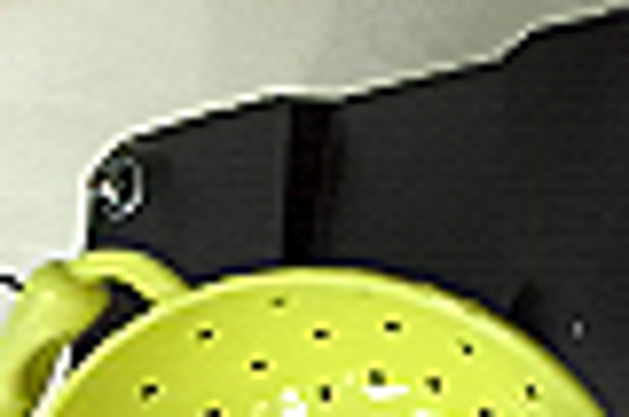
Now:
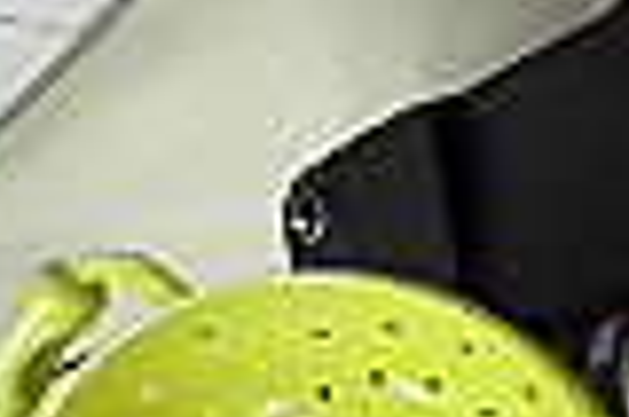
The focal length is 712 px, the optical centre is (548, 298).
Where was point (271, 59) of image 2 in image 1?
[138, 21]
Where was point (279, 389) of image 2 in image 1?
moved
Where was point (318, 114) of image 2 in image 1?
[175, 92]
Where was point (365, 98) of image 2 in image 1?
[233, 89]
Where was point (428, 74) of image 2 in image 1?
[308, 83]
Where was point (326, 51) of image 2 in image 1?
[203, 30]
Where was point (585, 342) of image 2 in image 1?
hidden
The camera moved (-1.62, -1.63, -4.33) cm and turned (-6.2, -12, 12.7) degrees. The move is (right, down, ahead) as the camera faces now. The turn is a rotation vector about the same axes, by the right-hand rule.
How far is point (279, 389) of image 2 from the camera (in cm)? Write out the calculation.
In image 1: it moved, so can't triangulate
Depth by eye ≈ 15.3 cm
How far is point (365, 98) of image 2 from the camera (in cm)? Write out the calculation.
In image 1: (233, 89)
Lens distortion: small
Without the rotation = (233, 89) rotated by (6.2, 12, -12.7) degrees = (347, 78)
Shift in y = 78 - 98 = -20 px
Pixels from centre = 78 - 298 = -220 px
Depth = (focal length × move down - pixels from centre × move ahead) / shift = (712 × (-1.63) - (-220) × (-4.33)) / (-20) = (-1160.56 - 952.6) / (-20) = -2113.16 / (-20) = 105.7 cm
